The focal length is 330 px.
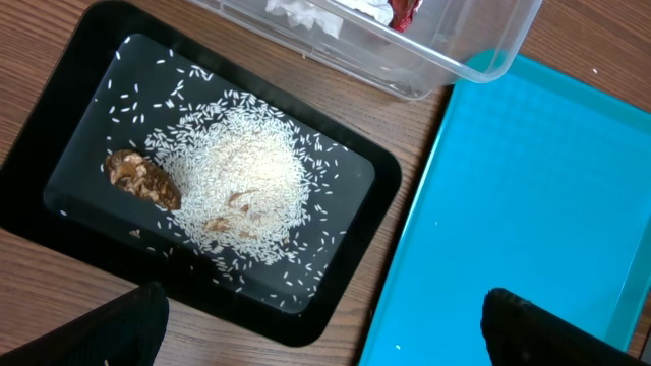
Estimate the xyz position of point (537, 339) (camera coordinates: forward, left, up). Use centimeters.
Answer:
(7.2, -4.6, -3.4)

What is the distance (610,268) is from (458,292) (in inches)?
7.53

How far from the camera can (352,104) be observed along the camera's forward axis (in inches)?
12.17

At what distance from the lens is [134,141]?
0.906ft

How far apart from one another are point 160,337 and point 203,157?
0.213 m

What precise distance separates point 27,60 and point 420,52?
300 millimetres

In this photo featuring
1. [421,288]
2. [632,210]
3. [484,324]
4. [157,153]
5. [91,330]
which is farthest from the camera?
[632,210]

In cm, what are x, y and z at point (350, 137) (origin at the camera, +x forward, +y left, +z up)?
(29.7, -2.1, 4.2)

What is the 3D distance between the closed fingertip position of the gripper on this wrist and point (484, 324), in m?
0.048

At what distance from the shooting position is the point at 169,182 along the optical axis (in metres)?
0.268

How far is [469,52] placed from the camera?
29.1 centimetres

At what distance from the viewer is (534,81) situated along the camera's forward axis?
0.335 metres

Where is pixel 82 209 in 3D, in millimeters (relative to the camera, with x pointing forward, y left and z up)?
(275, 205, -22)

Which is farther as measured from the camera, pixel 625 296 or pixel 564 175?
pixel 625 296

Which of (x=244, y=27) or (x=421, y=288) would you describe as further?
(x=421, y=288)

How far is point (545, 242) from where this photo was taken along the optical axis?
1.165ft

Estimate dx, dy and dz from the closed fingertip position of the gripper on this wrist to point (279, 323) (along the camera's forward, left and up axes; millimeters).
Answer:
(207, 43, -94)

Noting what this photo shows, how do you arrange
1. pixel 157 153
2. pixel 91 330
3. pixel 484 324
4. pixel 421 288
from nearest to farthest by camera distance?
pixel 91 330 → pixel 484 324 → pixel 157 153 → pixel 421 288

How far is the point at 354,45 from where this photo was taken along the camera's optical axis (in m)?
0.281

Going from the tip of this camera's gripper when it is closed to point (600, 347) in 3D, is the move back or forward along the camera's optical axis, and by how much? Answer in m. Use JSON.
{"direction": "back", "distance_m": 0.034}

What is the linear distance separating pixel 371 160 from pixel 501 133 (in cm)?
14.2

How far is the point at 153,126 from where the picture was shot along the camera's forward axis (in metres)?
0.278

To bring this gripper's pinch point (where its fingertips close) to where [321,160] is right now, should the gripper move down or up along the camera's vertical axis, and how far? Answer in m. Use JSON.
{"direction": "up", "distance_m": 0.056}

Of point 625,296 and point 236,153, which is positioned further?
point 625,296

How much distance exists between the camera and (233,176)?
0.950ft

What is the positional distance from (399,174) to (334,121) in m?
0.071

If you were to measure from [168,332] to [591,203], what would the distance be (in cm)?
45.5
